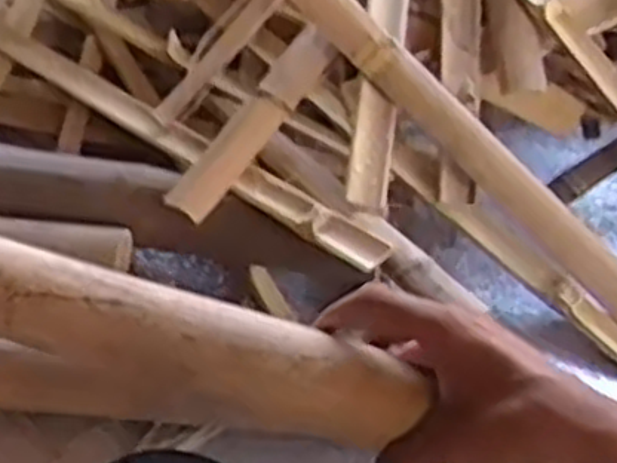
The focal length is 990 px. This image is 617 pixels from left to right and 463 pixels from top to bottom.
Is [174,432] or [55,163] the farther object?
[55,163]

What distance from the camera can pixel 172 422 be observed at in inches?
29.76

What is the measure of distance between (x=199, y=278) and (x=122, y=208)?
0.369 feet

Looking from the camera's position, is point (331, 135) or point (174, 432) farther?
point (331, 135)

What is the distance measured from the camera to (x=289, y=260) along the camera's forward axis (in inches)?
33.27

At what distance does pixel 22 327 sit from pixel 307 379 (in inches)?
6.46

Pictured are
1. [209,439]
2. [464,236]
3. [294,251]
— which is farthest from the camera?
[464,236]

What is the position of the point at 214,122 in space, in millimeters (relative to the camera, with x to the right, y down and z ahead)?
(-89, -101, 934)

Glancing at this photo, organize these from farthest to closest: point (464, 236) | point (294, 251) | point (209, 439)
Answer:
point (464, 236)
point (294, 251)
point (209, 439)

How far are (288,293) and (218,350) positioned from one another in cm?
33.0

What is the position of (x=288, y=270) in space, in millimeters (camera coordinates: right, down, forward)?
(-18, 35, 868)

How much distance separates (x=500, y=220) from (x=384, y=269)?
0.173 meters

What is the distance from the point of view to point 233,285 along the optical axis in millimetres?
887

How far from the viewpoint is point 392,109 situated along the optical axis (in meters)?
0.874

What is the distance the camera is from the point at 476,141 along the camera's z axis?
869mm

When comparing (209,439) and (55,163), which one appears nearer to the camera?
(209,439)

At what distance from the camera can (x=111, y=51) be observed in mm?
993

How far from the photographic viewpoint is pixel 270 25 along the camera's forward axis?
3.217 feet

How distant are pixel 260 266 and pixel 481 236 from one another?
7.71 inches

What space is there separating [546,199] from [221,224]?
0.919ft

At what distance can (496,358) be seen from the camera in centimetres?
53.8

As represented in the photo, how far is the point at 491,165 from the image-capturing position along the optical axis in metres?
0.878

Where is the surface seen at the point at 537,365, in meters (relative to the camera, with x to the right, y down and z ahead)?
(0.120, 0.072, 0.533)
